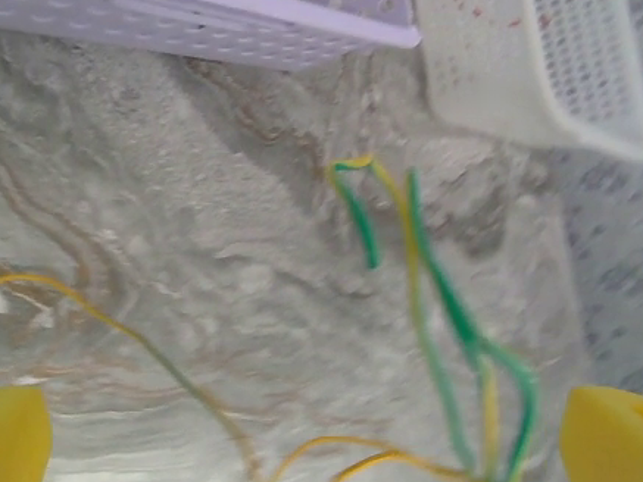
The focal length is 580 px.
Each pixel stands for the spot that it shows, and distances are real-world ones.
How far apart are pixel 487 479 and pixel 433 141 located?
25.3 cm

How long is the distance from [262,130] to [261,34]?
0.067 metres

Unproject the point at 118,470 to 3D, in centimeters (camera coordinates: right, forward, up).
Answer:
(-8.0, 22.9, -9.0)

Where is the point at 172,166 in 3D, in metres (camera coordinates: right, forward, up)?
(-0.070, 0.267, 0.035)

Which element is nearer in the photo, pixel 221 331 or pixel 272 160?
pixel 221 331

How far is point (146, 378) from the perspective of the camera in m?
0.243

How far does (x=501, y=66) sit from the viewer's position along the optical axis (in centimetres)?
38.3

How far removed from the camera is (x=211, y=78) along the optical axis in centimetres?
29.2

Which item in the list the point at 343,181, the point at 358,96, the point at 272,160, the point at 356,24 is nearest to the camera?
the point at 356,24

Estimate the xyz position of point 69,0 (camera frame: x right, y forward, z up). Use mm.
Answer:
(-87, 191, 83)

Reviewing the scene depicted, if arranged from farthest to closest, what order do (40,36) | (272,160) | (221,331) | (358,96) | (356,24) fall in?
(358,96) > (272,160) > (221,331) > (356,24) > (40,36)

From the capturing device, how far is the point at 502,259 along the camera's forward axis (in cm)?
50.9

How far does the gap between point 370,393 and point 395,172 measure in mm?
150

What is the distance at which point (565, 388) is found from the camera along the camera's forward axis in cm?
56.4

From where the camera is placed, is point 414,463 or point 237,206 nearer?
point 237,206

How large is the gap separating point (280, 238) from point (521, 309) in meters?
0.293

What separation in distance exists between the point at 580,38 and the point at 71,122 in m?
0.513

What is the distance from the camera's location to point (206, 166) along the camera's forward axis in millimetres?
282

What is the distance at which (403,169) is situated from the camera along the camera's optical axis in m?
0.413

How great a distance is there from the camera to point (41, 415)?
93 mm

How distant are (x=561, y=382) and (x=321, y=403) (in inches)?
13.09

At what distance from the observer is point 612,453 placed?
8.4 cm

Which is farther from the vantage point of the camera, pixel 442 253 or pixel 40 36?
pixel 442 253
